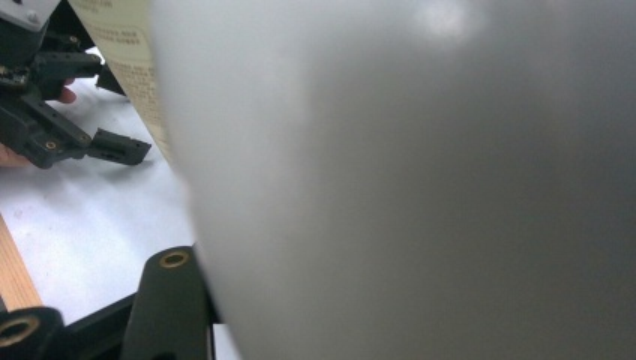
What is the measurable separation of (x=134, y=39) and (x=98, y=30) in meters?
0.016

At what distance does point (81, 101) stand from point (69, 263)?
0.175 m

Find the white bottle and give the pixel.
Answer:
[413,186]

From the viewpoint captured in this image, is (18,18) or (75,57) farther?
(75,57)

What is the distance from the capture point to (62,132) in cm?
22.5

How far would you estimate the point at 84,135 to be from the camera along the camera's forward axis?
0.765 ft

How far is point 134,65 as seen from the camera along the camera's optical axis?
142 millimetres

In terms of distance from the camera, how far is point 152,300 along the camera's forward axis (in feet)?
0.202

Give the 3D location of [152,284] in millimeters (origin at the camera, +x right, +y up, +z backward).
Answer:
(-33, -21, -66)

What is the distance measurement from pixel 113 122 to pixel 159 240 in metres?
0.142

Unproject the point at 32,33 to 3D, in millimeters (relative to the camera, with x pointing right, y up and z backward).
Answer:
(-179, 92, -204)

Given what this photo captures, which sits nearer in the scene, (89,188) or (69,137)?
(69,137)

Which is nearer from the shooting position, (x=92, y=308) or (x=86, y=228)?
(x=92, y=308)

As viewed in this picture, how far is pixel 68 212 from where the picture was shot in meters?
0.248

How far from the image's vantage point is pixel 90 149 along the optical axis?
239 millimetres

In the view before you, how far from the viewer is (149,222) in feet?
0.798

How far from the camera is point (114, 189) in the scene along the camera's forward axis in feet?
0.855
